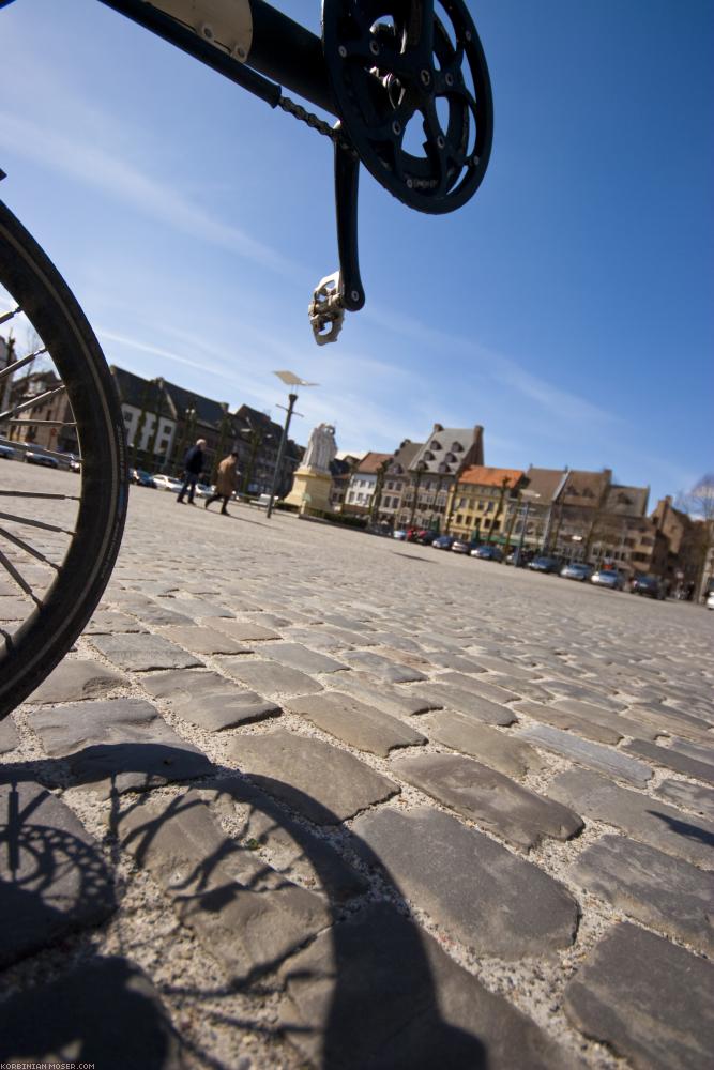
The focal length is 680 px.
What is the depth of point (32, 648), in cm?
55.5
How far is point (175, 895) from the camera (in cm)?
52.3
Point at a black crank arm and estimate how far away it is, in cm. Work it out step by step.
Pixel: (348, 225)
Edges: (337, 141), (352, 310)
Size in pixels = sqrt((352 - 337)^2 + (310 - 141)^2) = 170 px
True size ≈ 16.0 cm
Distance = focal length * true size / size in pixels = 680 * 16.0 / 170 = 64.0 cm
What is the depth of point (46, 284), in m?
0.540
